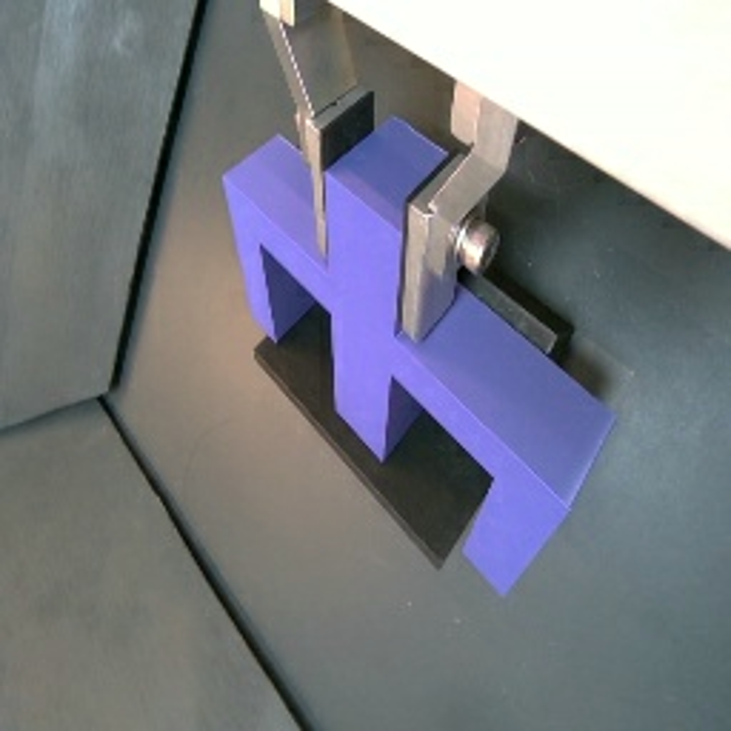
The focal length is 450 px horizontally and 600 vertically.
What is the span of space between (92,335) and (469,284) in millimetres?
300

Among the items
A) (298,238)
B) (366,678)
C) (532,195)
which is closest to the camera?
(298,238)

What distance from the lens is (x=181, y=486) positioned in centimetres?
32.7

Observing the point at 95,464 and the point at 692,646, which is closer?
the point at 692,646

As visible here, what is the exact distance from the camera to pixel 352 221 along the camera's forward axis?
5.20 inches

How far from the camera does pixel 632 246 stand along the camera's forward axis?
16.9 centimetres

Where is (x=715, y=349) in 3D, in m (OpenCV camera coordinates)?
(0.128, -0.004, 0.158)

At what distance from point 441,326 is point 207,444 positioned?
0.709 ft

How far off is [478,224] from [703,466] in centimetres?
12.2

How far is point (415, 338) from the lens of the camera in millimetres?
140

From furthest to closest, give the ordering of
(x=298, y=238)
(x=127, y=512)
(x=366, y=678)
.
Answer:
1. (x=127, y=512)
2. (x=366, y=678)
3. (x=298, y=238)

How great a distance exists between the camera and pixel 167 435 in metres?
0.332

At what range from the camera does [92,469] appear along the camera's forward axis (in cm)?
34.5

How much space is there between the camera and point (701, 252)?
0.158 m

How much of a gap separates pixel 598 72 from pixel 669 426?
0.142 metres

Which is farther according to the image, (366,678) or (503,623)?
(366,678)

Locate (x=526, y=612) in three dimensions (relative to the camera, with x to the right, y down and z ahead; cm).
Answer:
(7.6, 8.4, 19.9)

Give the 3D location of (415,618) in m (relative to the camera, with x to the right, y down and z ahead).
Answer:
(0.030, 0.099, 0.230)

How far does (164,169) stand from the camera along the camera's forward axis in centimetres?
31.4

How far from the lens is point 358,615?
0.250 meters

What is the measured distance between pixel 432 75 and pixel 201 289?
0.181m

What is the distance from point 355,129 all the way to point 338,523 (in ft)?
0.555

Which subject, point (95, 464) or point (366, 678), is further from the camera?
point (95, 464)
